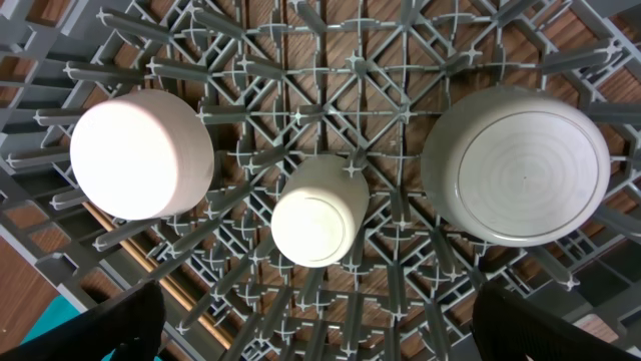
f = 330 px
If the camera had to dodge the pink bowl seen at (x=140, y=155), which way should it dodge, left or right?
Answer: Right.
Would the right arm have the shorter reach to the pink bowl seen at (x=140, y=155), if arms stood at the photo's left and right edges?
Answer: No.
